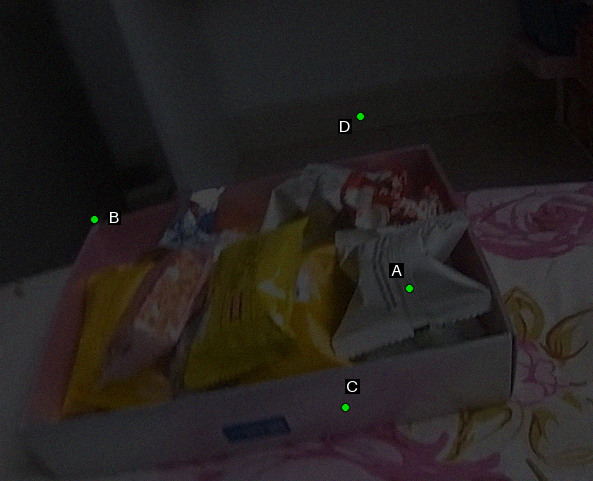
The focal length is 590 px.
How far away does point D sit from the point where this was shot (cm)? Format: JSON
{"result_cm": 125.7}
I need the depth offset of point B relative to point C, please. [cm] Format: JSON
{"result_cm": 83.4}
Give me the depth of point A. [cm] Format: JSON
{"result_cm": 26.9}
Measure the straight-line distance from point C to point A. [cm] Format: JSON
{"result_cm": 6.2}
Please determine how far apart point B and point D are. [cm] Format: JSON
{"result_cm": 58.3}
